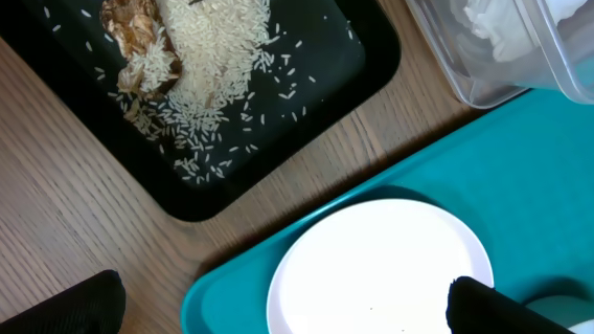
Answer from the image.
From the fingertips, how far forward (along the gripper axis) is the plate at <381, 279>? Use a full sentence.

The forward offset of the plate at <381, 279> from the gripper's fingertips along the tool axis is 14.9 centimetres.

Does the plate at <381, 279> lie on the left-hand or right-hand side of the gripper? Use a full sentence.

The plate at <381, 279> lies to the gripper's right.

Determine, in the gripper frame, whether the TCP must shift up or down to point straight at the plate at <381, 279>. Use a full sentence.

To aim directly at the plate at <381, 279>, the end effector must shift, in its own frame, down.

